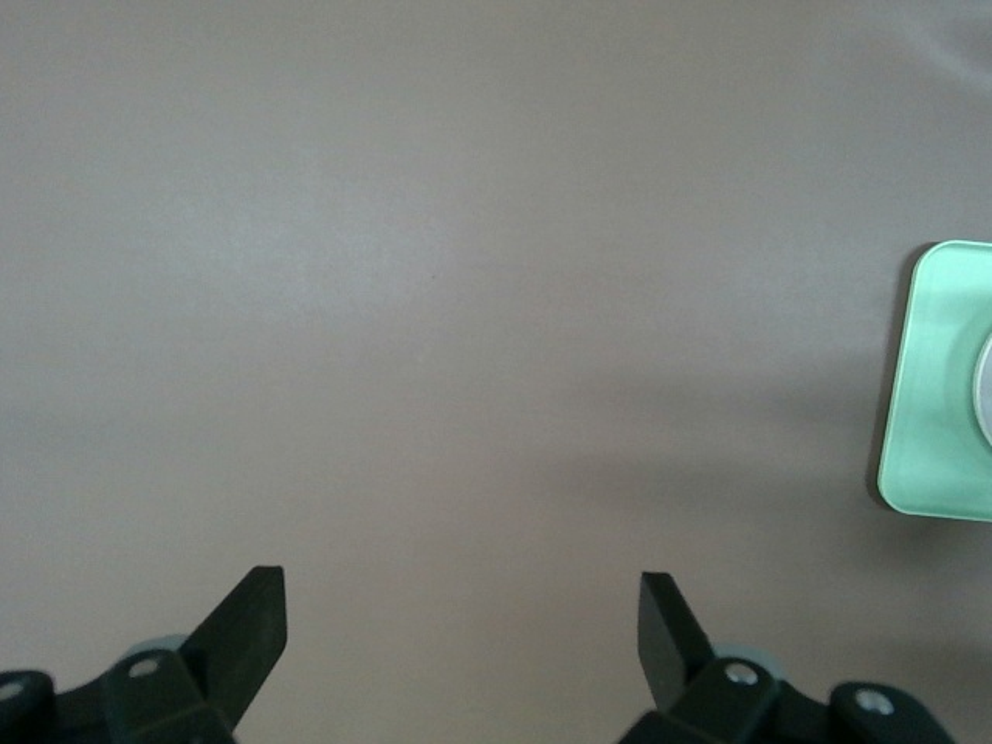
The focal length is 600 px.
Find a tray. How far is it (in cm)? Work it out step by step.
Location: (938, 389)
Edges: (933, 245), (933, 516)
Span in pixels = 516 − 245 = 271 px
True span ≈ 26.5 cm
Distance = focal length × true span ÷ span in pixels = 600 × 26.5 ÷ 271 = 58.7 cm
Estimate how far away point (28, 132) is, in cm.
56.3
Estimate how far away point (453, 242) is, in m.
0.57
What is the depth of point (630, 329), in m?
0.58
